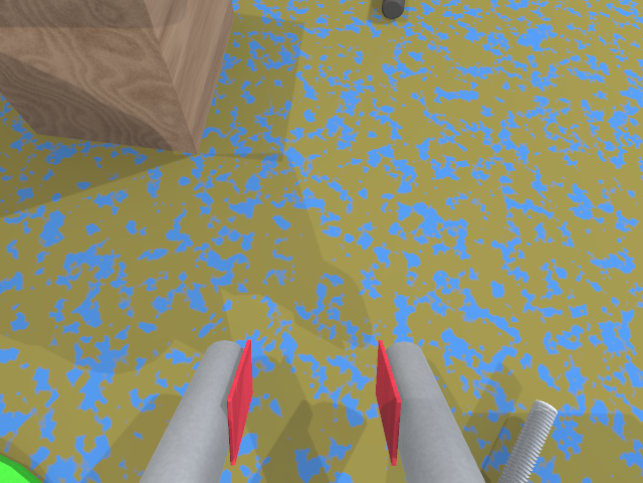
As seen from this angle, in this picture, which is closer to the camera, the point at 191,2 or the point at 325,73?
the point at 191,2

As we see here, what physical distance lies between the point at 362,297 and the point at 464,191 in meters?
0.055

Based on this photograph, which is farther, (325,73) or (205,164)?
(325,73)

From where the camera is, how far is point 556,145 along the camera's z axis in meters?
0.153

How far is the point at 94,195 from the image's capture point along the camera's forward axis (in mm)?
129

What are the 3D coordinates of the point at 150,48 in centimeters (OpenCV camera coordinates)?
(-4.3, -4.8, 9.9)

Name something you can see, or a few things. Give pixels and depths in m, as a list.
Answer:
- bolt (528, 444): 0.100 m

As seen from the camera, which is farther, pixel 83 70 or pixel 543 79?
pixel 543 79

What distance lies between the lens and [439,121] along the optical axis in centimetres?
15.3

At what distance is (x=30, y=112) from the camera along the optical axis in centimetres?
12.6

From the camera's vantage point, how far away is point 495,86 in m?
0.163

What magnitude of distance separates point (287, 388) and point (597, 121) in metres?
0.158

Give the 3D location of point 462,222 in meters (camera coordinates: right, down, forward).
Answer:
(0.048, -0.006, 0.136)

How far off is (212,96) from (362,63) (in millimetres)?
62

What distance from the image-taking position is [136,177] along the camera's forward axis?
133 millimetres

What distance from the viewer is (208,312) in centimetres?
11.7

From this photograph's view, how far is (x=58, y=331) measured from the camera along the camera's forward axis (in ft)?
0.366

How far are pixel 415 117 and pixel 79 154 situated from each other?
0.121 metres
